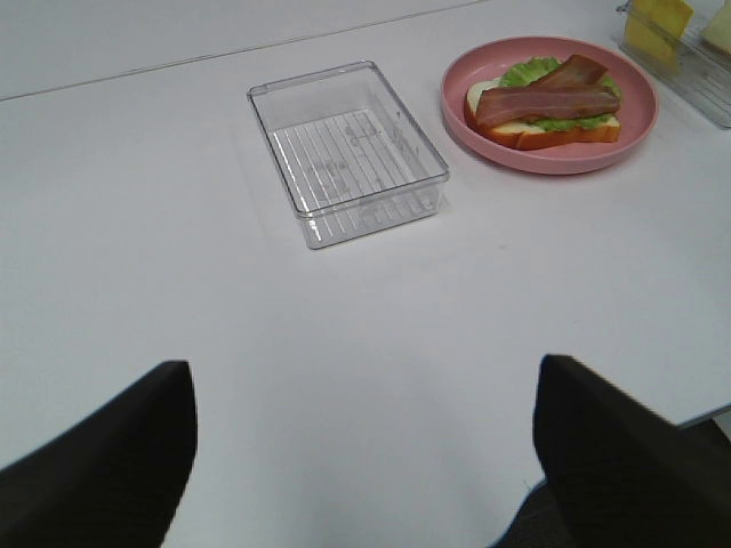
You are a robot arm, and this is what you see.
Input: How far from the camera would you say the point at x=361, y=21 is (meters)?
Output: 0.729
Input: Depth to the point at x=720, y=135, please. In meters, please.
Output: 0.559
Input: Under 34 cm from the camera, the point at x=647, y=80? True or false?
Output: False
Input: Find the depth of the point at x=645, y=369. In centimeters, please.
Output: 39.5
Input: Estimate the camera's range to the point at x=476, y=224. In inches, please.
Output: 19.3
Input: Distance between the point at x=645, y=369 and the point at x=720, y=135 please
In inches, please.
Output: 11.8
